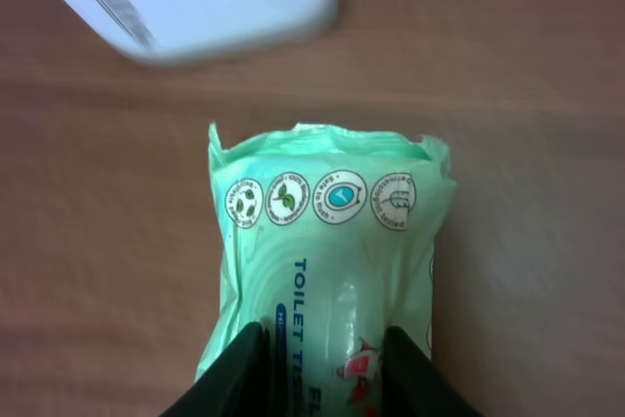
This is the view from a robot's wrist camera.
end effector line-up move for the teal packet = left by 0 mm, up by 37 mm
the teal packet approach depth from the fingertips = 9 mm
